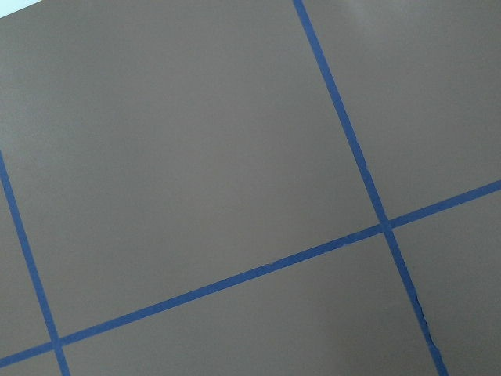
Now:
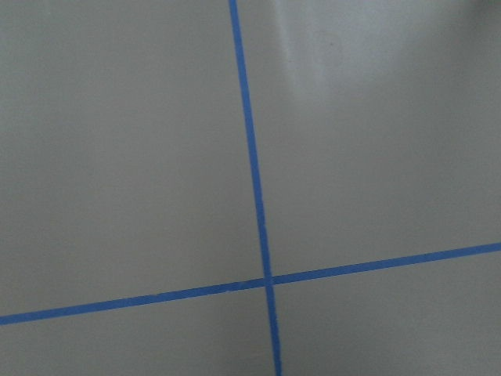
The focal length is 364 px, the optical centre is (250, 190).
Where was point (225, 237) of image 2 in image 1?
[329, 190]
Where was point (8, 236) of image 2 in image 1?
[115, 237]
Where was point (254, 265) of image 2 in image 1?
[366, 213]
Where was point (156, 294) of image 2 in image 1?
[271, 263]
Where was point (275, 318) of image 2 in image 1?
[402, 263]
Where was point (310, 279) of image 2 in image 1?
[430, 214]
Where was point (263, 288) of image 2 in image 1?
[381, 235]
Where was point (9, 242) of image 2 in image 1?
[117, 242]
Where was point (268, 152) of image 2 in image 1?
[353, 91]
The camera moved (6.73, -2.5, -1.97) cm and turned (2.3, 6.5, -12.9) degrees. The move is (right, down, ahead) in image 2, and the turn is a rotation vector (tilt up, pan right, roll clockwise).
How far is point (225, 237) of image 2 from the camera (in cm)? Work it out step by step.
In image 1: (329, 190)
Lens distortion: small
Without the rotation = (329, 190) rotated by (-2.3, -6.5, 12.9) degrees = (283, 217)
Shift in x = 283 − 225 = 58 px
Pixels from centre = 283 − 250 = 33 px
Depth = (focal length × move right − pixels from centre × move ahead) / shift = (364 × 6.73 − 33 × (-1.97)) / 58 = (2449.72 − (-65.01)) / 58 = 2514.73 / 58 = 43.4 cm
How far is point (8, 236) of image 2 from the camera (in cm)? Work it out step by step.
In image 1: (115, 237)
Lens distortion: small
Without the rotation = (115, 237) rotated by (-2.3, -6.5, 12.9) degrees = (56, 217)
Shift in x = 56 − 8 = 48 px
Pixels from centre = 56 − 250 = -194 px
Depth = (focal length × move right − pixels from centre × move ahead) / shift = (364 × 6.73 − (-194) × (-1.97)) / 48 = (2449.72 − 382.18) / 48 = 2067.54 / 48 = 43.1 cm
